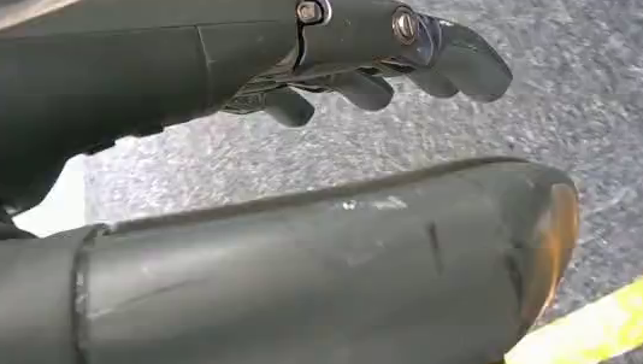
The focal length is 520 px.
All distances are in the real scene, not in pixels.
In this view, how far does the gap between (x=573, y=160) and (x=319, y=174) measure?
1.502ft

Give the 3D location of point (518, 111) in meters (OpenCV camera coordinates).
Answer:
(0.275, -0.098, 0.707)

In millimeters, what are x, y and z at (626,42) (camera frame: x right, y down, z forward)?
(382, -175, 623)

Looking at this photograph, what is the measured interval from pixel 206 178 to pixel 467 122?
66.5 cm

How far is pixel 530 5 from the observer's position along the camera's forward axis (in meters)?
0.73

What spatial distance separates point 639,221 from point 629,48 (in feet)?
0.72

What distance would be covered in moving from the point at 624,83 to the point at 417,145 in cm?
30.8

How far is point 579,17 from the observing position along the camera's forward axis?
0.68 m

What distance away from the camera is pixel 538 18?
2.360 feet

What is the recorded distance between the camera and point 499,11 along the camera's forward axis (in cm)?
76.8

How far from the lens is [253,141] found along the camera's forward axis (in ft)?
3.69

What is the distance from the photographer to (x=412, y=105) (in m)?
0.84

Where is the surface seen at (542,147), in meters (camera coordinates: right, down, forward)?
(0.296, -0.046, 0.671)

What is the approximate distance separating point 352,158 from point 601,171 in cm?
42.0

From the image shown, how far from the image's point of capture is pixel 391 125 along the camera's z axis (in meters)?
0.86

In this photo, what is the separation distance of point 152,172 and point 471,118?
922 millimetres

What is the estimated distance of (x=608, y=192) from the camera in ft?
1.96

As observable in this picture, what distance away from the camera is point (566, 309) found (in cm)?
60.0
